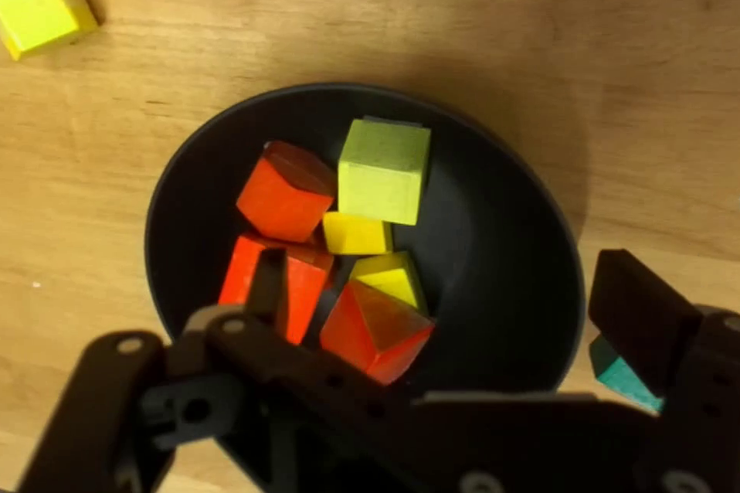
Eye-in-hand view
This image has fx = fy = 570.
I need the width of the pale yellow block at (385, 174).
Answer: Approximately 34 mm
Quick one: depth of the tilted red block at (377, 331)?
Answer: Approximately 241 mm
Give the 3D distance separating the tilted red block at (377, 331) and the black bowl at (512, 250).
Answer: Approximately 67 mm
